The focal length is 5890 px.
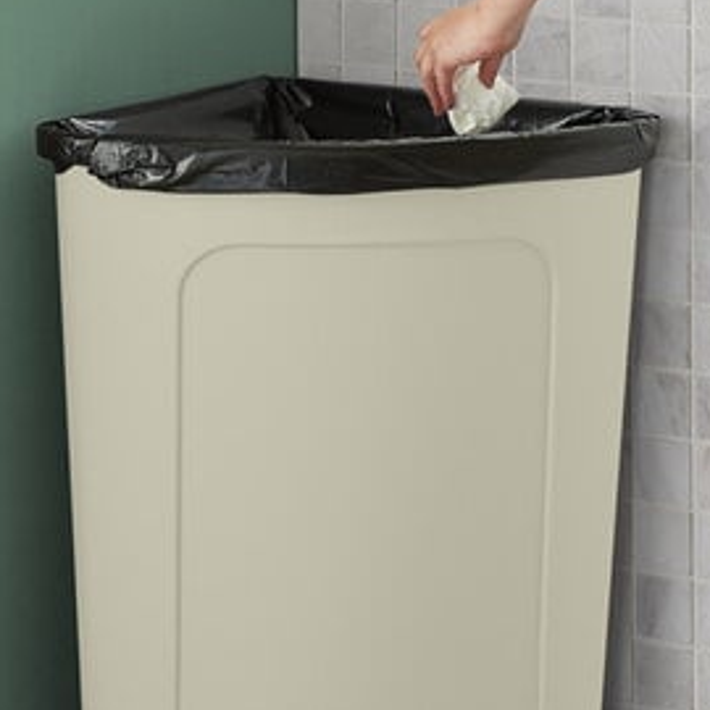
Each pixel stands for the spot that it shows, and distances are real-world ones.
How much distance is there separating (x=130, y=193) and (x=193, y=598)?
0.34 m

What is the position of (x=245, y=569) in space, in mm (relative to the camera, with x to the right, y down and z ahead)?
(-88, 173, 4745)

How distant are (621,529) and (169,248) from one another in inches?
23.6

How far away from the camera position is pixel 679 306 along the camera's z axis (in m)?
4.96

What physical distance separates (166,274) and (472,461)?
0.30m

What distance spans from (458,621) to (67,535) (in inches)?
16.7

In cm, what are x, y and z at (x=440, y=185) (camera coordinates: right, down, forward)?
(7, -13, 465)

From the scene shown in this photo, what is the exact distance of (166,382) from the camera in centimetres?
471

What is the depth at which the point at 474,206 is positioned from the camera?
15.4ft

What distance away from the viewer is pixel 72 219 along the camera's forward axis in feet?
15.6

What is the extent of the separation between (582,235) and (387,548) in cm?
30

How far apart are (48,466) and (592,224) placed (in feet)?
1.77

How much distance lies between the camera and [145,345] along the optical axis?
4.71 metres

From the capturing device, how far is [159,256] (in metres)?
4.68

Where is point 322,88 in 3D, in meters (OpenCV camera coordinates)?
(-0.03, -0.24, 5.20)

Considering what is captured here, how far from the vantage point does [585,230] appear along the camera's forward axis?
4784 mm

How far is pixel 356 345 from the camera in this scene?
468 centimetres

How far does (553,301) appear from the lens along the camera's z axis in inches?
188
